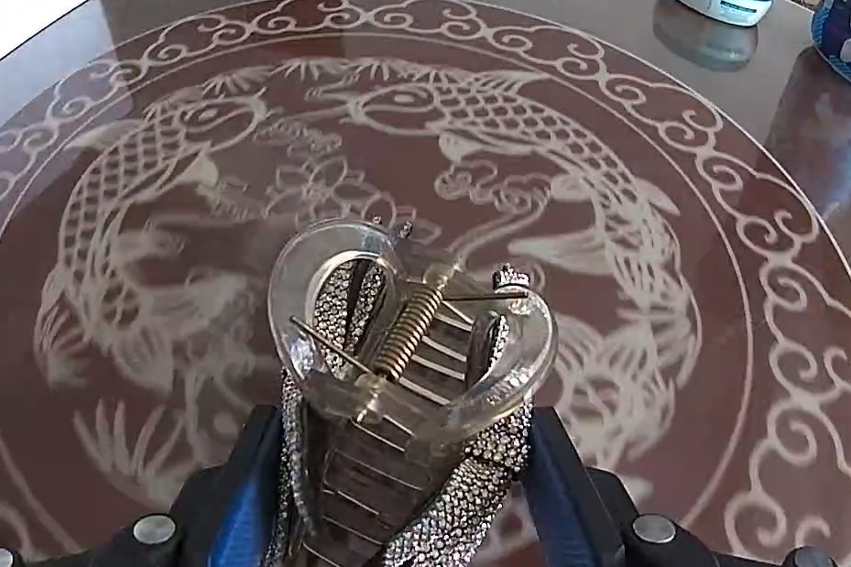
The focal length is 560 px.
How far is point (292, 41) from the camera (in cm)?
24.1
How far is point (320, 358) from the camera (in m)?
0.095
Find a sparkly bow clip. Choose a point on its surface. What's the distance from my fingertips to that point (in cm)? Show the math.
Where the fingertips would meet: pixel (403, 432), depth ≈ 12.9 cm
Sparkly bow clip: pixel (387, 488), depth ≈ 9.6 cm
Forward = object depth − fingertip depth = 9.6 − 12.9 = -3.3 cm
Right of the fingertips ≈ -0.3 cm
Down from the fingertips ≈ 0.1 cm
Straight-line distance = √(forward² + right² + down²) = √((-3.3)² + (-0.3)² + 0.1²) = 3.3 cm
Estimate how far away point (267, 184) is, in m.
0.181
